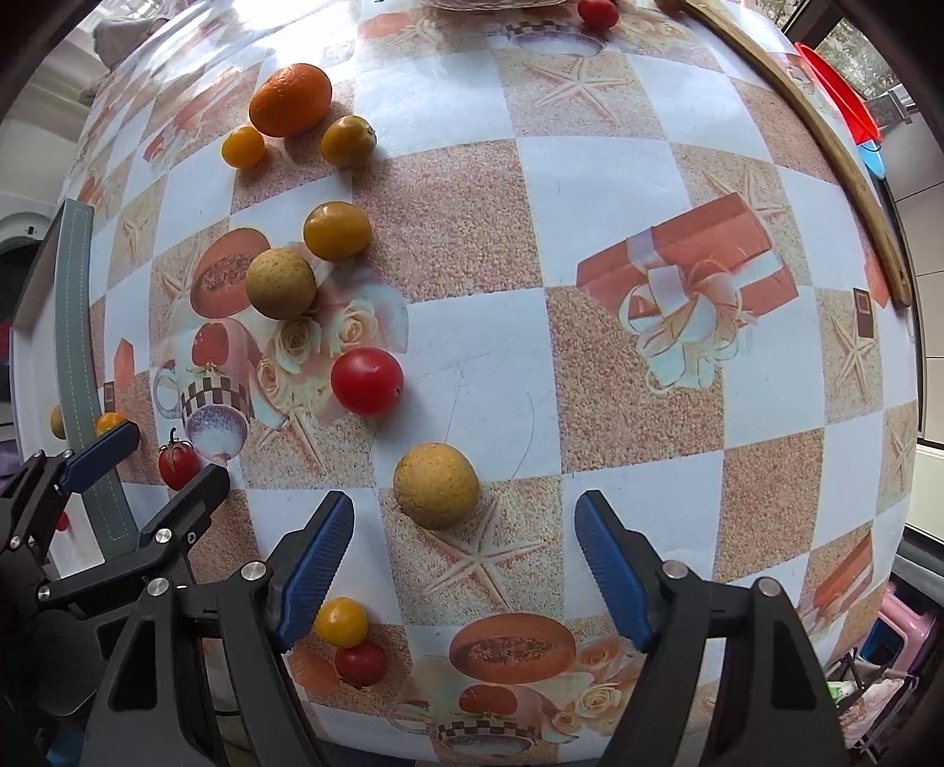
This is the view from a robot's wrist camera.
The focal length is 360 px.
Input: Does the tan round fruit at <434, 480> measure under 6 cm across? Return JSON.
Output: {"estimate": true}
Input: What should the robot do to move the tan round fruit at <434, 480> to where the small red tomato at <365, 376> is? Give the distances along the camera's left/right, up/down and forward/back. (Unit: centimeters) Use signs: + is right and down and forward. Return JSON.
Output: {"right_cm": -2.1, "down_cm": -3.0, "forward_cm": 0.5}
